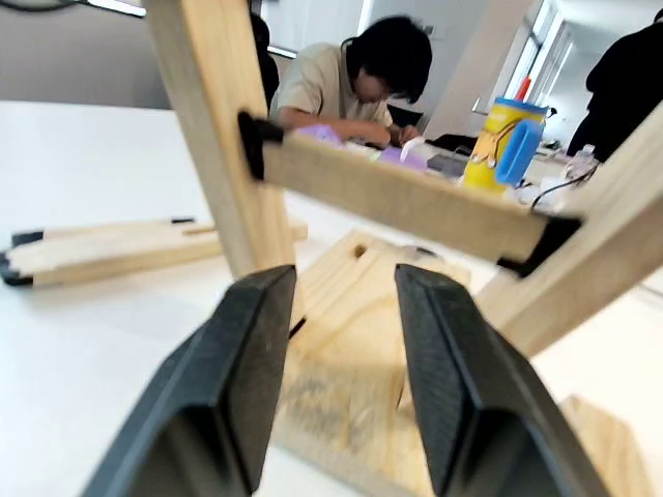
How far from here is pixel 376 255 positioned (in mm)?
267

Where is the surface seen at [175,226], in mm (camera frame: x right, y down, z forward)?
(-131, -31, 257)

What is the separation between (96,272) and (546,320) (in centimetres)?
24.7

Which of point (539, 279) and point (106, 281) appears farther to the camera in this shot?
point (106, 281)

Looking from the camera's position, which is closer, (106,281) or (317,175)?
(317,175)

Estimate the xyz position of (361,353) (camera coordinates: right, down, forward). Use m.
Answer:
(0.014, 0.047, 0.166)

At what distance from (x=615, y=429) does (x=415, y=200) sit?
162 mm

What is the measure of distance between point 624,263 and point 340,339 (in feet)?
0.40

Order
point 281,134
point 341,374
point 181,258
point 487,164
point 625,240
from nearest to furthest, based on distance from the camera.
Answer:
point 625,240
point 281,134
point 341,374
point 181,258
point 487,164

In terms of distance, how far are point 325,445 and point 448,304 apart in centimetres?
9.0

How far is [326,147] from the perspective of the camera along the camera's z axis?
0.11 metres

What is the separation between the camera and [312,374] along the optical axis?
148 mm

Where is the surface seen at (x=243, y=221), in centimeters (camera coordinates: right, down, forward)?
(-3.5, -1.7, 12.1)

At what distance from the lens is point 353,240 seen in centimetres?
28.1

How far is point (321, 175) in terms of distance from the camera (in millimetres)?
115

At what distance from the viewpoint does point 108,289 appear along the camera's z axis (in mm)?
198

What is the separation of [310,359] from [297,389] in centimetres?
1.9

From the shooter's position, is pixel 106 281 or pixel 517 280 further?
pixel 106 281

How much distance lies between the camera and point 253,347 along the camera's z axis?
0.207ft

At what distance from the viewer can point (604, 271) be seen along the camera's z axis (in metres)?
0.09

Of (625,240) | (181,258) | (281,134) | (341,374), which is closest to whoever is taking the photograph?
(625,240)

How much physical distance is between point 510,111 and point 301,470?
1.860 feet

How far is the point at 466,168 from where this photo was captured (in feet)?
1.87
